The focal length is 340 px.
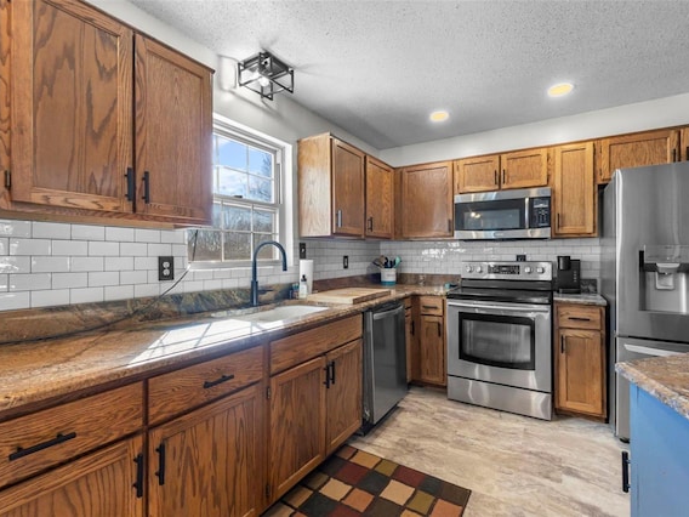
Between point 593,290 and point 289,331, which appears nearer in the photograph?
point 289,331

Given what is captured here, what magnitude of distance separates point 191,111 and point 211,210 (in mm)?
483

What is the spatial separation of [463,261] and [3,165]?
3455mm

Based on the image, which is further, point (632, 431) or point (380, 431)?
point (380, 431)

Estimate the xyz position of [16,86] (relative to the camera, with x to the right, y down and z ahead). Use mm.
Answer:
(-1059, -555, 1102)

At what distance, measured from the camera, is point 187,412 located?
1234mm

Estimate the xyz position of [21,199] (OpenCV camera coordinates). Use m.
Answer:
(-1.05, -0.19, 1.11)

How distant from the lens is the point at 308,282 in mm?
2744

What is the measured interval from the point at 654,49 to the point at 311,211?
2472mm

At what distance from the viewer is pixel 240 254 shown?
7.96ft

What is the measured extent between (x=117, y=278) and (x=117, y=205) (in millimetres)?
452

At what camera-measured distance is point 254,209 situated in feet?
8.33

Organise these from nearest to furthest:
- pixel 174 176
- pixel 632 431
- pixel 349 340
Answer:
pixel 632 431 → pixel 174 176 → pixel 349 340

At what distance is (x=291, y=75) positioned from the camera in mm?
2272

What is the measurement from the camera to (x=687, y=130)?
8.25 ft

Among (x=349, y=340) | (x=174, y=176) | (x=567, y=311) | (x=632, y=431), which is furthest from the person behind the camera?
(x=567, y=311)

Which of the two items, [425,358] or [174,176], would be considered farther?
[425,358]

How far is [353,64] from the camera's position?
2.26 m

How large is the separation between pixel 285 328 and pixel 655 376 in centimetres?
135

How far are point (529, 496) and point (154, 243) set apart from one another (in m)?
2.39

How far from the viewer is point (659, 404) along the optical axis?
2.88 feet

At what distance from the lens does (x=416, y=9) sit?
175cm

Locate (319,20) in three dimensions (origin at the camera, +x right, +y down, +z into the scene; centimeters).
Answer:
(-13, -128, 182)
